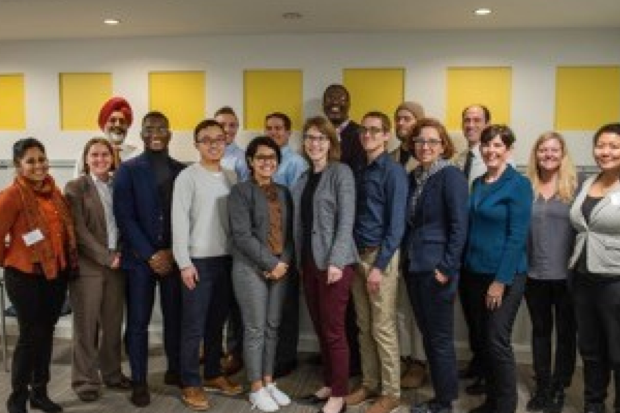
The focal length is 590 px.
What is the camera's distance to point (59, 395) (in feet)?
11.8

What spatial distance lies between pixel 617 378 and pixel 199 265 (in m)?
2.22

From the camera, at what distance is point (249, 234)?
3154 millimetres

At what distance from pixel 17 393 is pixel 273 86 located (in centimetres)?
269

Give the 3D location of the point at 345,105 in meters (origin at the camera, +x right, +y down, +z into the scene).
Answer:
(0.25, -0.70, 4.08)

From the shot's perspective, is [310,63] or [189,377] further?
[310,63]

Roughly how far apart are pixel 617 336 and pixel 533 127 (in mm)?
1993

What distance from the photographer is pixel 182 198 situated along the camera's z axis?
3.22 meters

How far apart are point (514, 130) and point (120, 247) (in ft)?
9.42

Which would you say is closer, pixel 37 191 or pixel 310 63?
pixel 37 191

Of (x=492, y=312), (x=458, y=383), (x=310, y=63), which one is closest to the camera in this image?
(x=492, y=312)

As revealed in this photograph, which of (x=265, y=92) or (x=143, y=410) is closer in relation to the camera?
(x=143, y=410)

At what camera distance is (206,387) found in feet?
11.9

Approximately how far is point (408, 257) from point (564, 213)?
2.75 ft

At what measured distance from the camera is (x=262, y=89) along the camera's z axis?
457cm

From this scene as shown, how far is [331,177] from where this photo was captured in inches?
121

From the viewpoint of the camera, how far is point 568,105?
14.0ft

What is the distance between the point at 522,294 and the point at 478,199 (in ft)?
1.75

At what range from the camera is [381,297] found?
315 cm

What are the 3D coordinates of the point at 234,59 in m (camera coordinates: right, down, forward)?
(-0.58, -1.14, 4.59)

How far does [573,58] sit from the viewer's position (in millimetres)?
4233

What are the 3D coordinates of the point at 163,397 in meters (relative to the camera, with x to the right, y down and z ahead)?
(-0.88, 1.15, 3.57)

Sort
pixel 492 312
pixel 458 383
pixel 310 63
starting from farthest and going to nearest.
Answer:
1. pixel 310 63
2. pixel 458 383
3. pixel 492 312
